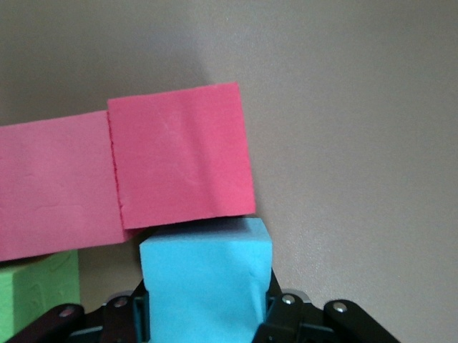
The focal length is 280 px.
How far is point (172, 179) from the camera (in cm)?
12.3
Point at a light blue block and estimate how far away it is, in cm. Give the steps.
Position in the image: (205, 268)
Opposite edges: (144, 280), (269, 280)
Size in the image = 269 - 144 = 125 px
Real size: about 5.5 cm
Depth = focal length * real size / size in the image = 280 * 5.5 / 125 = 12.3 cm
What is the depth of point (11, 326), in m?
0.123
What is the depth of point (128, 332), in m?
0.088
